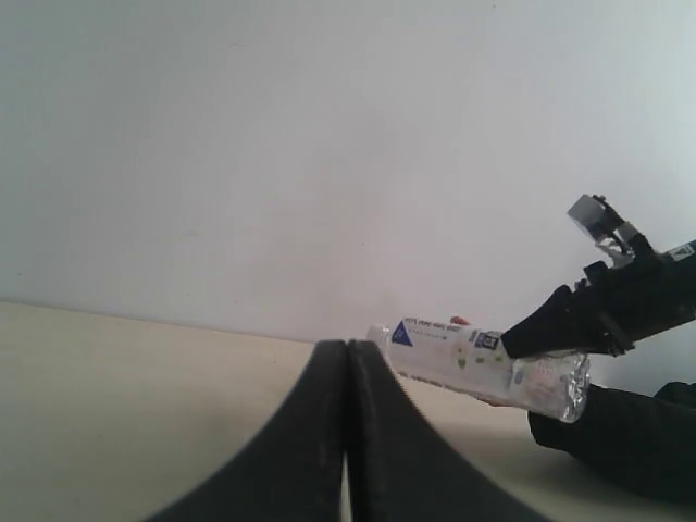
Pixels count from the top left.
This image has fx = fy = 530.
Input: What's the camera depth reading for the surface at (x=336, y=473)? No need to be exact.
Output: ~7 cm.
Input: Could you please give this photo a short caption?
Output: Black gripper with a white cylinder
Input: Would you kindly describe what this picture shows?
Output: A black robotic gripper on the right is at a white, printed cylindrical object above a pale surface, with a plain pale wall behind and dark gripper fingers in the foreground.
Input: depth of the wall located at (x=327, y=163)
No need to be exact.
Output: ~71 cm.
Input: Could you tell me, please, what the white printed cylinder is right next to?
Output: The black gripper on the right
